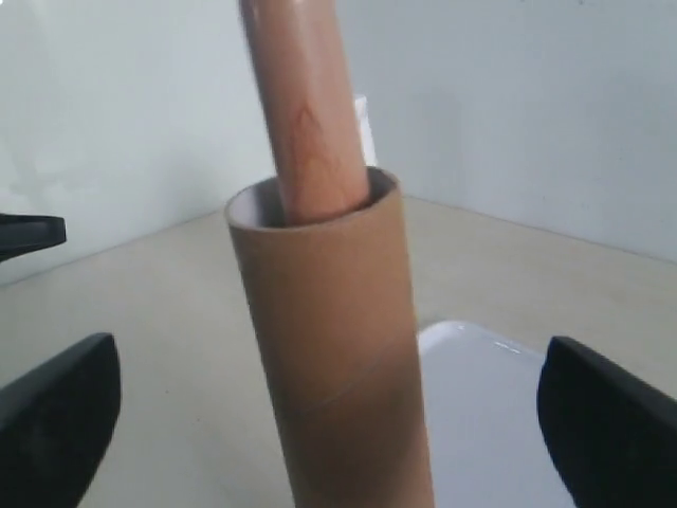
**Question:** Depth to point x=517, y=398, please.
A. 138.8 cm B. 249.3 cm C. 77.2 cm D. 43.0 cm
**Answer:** D

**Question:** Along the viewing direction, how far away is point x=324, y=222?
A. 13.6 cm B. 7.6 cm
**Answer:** A

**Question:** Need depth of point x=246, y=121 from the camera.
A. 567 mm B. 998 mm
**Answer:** B

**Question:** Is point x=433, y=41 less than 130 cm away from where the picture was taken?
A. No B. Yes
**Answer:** B

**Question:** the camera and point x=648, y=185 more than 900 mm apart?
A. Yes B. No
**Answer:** B

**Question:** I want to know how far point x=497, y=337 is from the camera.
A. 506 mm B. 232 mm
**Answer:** A

